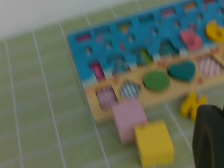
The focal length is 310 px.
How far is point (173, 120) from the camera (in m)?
0.382
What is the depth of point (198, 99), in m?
0.390
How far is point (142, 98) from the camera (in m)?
0.404
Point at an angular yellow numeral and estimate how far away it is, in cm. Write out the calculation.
Pixel: (190, 103)
Endpoints: (184, 117), (198, 98)
Apparent span = sqrt((198 - 184)^2 + (117 - 98)^2) = 24 px
Actual span: about 3.0 cm
Depth = focal length * actual span / apparent span = 310 * 3.0 / 24 = 38.8 cm
